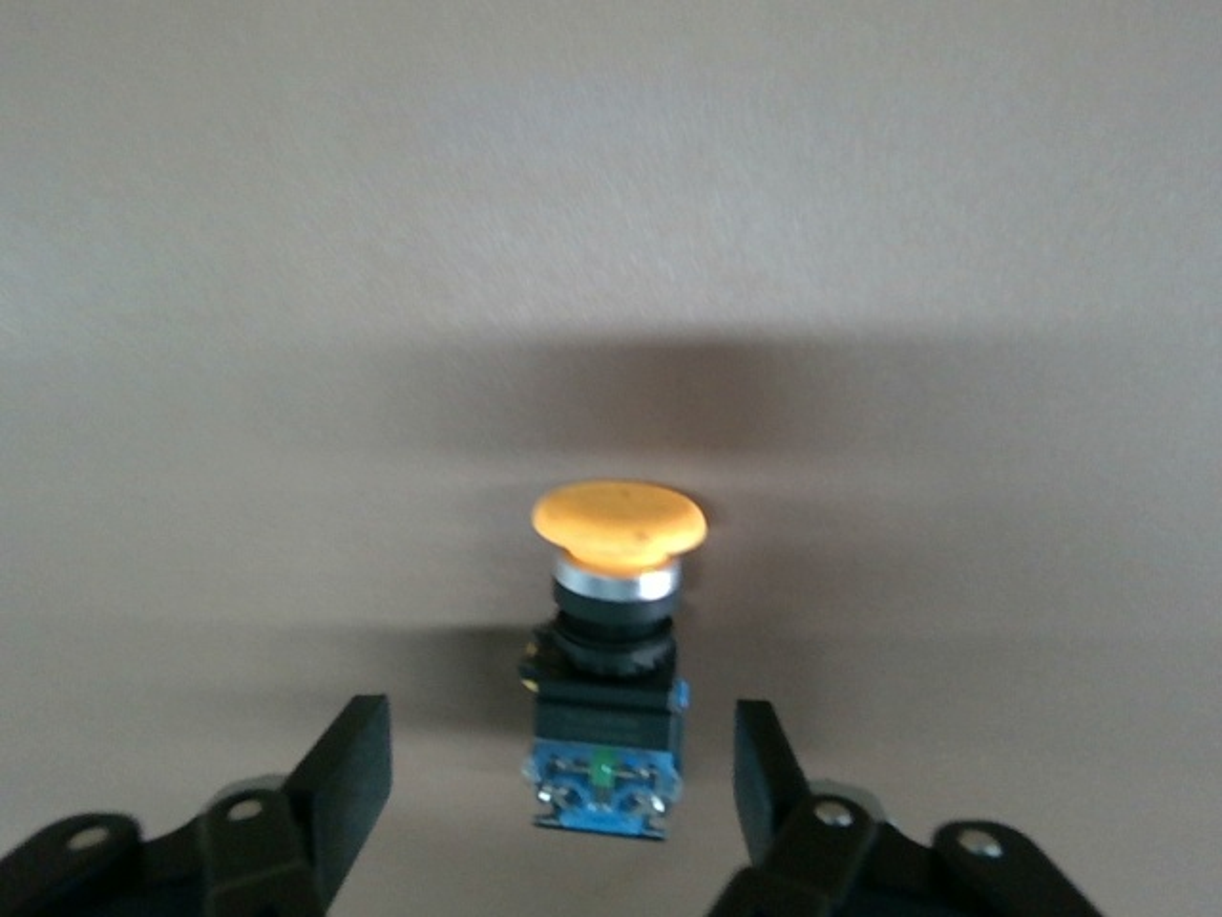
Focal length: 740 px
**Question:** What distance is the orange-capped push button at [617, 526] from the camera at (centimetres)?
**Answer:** 16.0 cm

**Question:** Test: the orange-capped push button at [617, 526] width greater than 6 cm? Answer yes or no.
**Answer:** No

